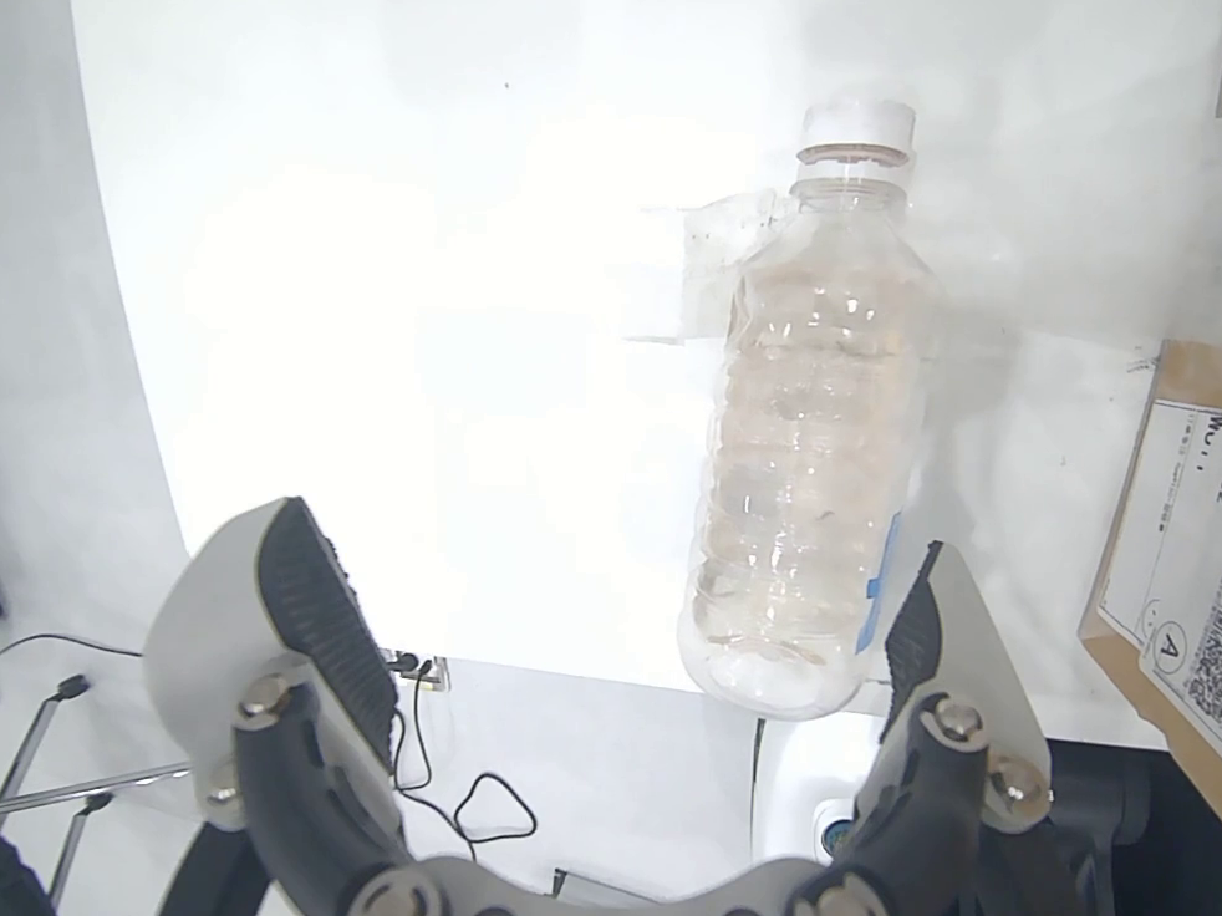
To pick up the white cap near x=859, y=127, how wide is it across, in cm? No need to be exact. approx. 2 centimeters
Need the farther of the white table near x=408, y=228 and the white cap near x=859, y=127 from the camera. the white table
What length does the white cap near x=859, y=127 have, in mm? approx. 28 millimeters
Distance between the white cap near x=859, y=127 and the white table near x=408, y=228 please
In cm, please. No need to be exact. approx. 17 centimeters
